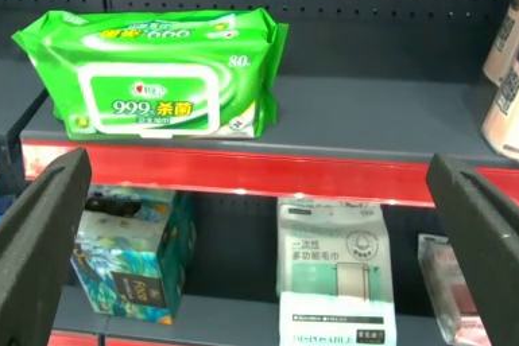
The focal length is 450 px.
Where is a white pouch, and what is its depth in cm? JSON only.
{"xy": [339, 272], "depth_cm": 67.8}
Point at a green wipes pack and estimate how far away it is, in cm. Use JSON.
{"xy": [151, 72], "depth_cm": 34.7}
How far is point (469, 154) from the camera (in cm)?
39.9
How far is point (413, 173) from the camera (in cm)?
39.0
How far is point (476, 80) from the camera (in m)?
0.494
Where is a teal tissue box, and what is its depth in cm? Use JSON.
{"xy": [128, 253], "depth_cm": 56.8}
